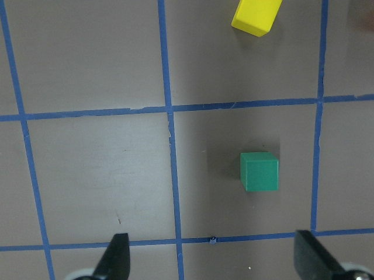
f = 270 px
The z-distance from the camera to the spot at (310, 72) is 42.5 cm.
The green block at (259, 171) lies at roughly 40.8 cm from the camera.
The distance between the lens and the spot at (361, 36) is 41.4 cm.
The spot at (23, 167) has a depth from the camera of 46.0 cm.
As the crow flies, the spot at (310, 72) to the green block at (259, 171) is 17.7 cm.
